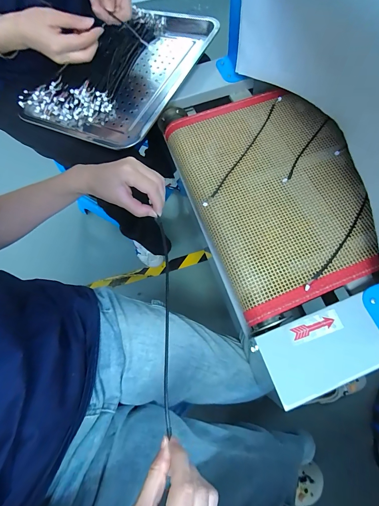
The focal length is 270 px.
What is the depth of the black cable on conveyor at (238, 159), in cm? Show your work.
Edges: (281, 95), (205, 207)
Real size ≈ 24.3 cm
Size in pixels = √((281 - 205)² + (207 - 95)²) = 135 px
Depth = focal length · real size / size in pixels = 270 · 24.3 / 135 = 48.6 cm
